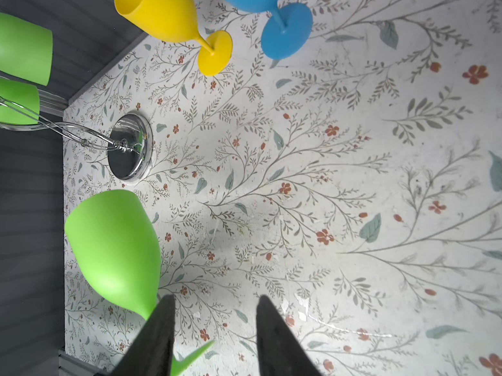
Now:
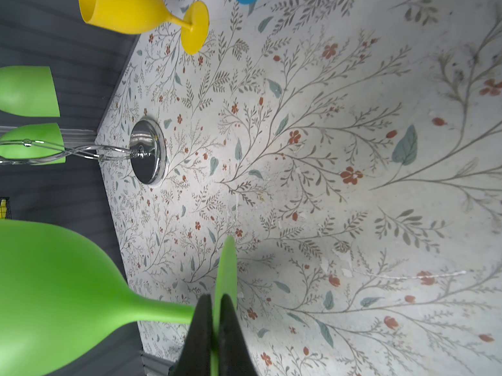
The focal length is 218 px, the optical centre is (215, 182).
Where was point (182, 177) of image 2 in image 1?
[163, 185]
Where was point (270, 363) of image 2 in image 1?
out of view
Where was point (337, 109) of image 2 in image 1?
[326, 180]
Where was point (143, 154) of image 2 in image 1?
[125, 148]
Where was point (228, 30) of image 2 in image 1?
[248, 71]
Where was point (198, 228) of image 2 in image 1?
[168, 239]
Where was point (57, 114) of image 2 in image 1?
[45, 83]
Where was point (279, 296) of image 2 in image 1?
[235, 324]
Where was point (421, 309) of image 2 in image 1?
[354, 358]
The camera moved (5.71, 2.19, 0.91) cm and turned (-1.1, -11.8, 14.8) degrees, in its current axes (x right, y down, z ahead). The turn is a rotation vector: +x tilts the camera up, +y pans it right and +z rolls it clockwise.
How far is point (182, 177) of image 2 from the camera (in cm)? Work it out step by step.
Match in image 1: (163, 185)
Lens distortion: small
With the camera's turn undone = (163, 185) rotated by (1.1, 11.8, -14.8) degrees = (210, 188)
Shift in x = 210 - 182 = 28 px
Pixels from centre = 210 - 215 = -5 px
Depth = (focal length × move right - pixels from centre × move ahead) / shift = (218 × 5.71 - (-5) × 0.91) / 28 = (1244.78 - (-4.55)) / 28 = 1249.33 / 28 = 44.6 cm
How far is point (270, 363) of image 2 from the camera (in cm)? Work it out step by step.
Match in image 1: out of view, so can't triangulate
Depth ≈ 33.3 cm
